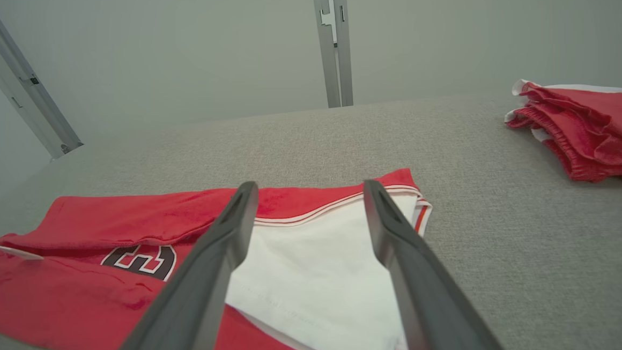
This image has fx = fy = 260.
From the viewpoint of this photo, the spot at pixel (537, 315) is 0.166 m away.
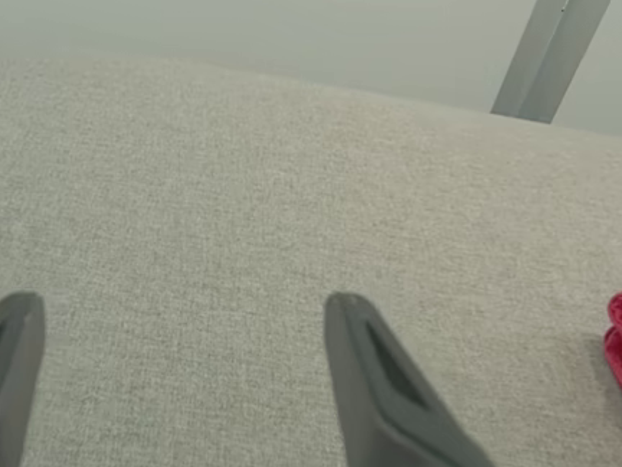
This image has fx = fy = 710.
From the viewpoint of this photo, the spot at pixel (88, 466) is 0.200 m away.
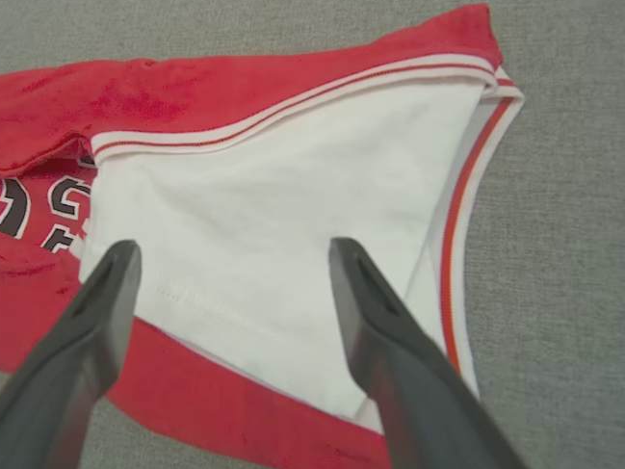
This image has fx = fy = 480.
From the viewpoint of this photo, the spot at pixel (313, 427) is 0.165 m away.
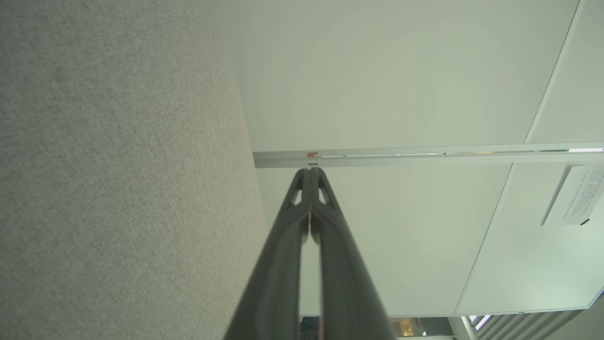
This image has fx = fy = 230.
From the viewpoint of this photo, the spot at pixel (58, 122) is 0.128 m away.
